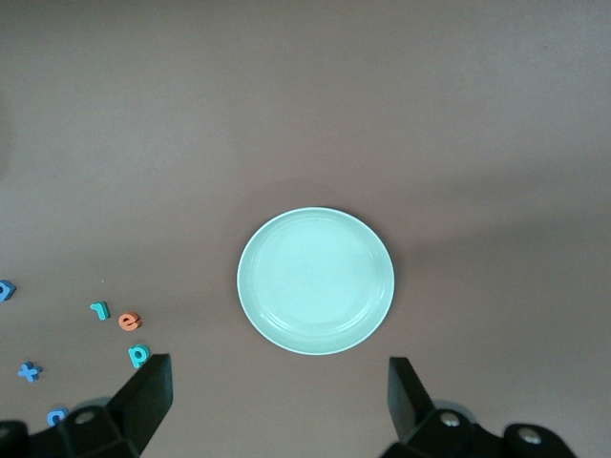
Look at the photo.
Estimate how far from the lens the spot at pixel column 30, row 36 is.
436 mm.

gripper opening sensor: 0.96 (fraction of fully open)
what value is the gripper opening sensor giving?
the gripper opening sensor reads 0.96 of fully open.

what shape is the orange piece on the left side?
like a lowercase letter e

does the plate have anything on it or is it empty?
the plate is empty.

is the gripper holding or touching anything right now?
no, the gripper is open and isn't holding anything.

